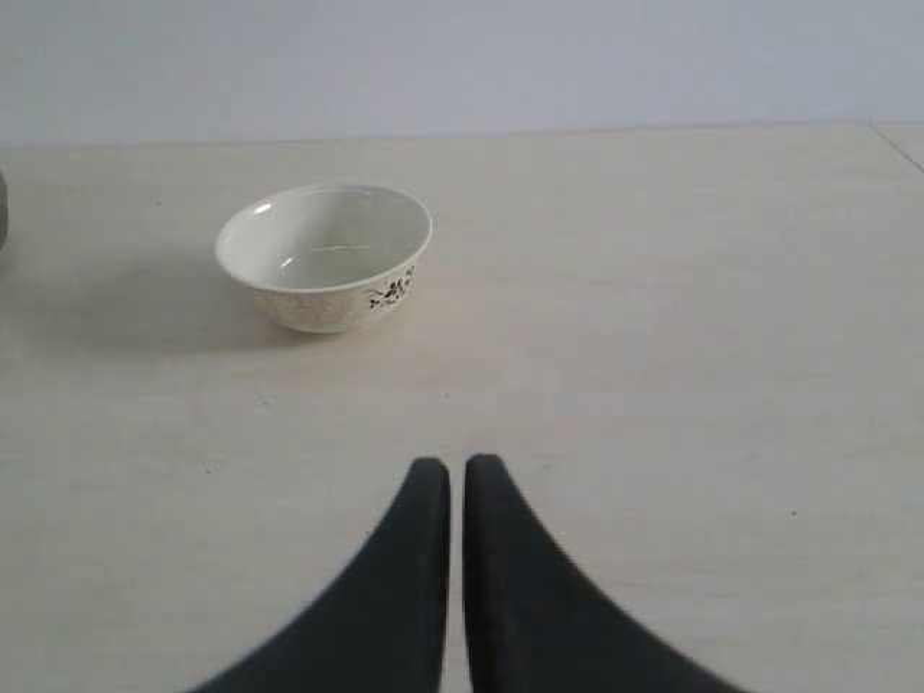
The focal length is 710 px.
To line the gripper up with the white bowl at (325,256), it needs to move eight centimetres to the left.
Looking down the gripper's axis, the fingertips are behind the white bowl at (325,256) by thirty-six centimetres.
